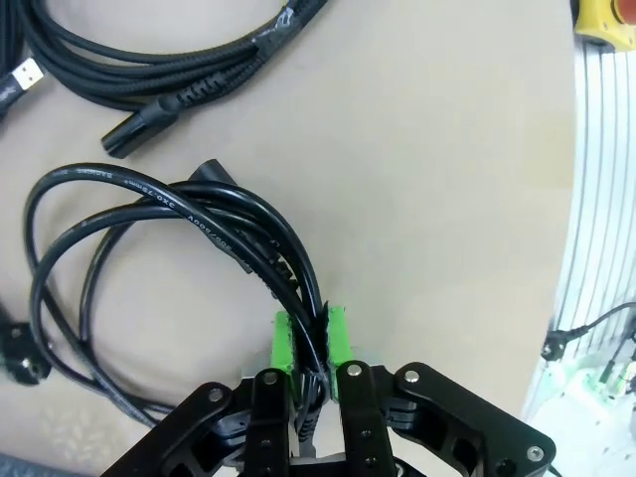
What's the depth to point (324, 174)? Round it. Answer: The distance from the camera to point (324, 174) is 16 cm.
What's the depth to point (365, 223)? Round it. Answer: The distance from the camera to point (365, 223) is 17 cm.
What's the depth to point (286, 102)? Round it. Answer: The distance from the camera to point (286, 102) is 15 cm.
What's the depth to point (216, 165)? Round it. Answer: The distance from the camera to point (216, 165) is 15 cm.
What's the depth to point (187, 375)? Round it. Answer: The distance from the camera to point (187, 375) is 18 cm.
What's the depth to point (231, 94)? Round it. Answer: The distance from the camera to point (231, 94) is 14 cm.
